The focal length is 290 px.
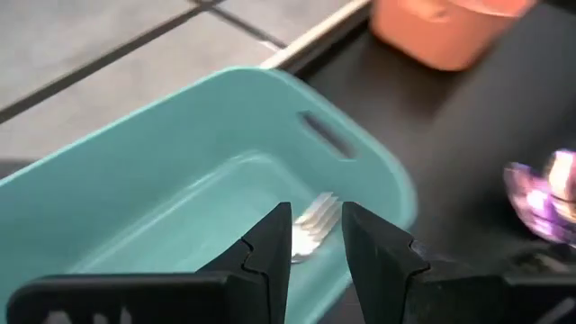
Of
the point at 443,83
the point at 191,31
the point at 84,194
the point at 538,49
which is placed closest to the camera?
the point at 84,194

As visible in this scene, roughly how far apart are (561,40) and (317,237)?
443mm

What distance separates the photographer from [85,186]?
180mm

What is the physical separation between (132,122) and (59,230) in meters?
0.080

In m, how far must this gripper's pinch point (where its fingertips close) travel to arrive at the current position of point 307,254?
0.108

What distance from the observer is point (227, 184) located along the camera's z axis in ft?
0.751

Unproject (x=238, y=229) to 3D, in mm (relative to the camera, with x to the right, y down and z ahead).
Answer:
(-38, 47, 213)

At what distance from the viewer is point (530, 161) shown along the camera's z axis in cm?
27.3

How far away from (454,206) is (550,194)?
70 millimetres

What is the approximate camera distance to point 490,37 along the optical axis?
0.291 meters

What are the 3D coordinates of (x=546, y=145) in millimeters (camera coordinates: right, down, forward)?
(252, -19, 285)

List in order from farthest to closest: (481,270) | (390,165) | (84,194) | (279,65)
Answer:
(279,65), (481,270), (84,194), (390,165)

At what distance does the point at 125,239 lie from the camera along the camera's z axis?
7.82 inches

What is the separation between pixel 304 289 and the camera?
19.4 centimetres

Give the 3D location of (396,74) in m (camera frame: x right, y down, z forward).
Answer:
(0.118, -0.102, 0.326)

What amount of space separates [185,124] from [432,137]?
22.4cm

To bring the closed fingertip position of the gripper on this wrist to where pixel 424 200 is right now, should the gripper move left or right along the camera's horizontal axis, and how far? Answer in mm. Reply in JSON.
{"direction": "right", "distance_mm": 101}

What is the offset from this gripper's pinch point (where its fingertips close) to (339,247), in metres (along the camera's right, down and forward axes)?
(0.025, 0.040, 0.098)

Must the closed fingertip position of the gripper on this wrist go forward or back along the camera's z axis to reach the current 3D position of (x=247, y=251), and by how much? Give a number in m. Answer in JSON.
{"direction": "back", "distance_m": 0.042}

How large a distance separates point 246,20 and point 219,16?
6.00 inches

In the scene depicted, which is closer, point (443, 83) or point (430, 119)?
point (430, 119)

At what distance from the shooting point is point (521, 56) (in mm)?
362

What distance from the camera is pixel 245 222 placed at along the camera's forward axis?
21.7cm

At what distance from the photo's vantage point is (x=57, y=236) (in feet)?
0.584

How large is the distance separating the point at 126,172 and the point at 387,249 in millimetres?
184

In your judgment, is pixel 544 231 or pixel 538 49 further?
pixel 538 49

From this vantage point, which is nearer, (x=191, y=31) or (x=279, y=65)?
(x=279, y=65)
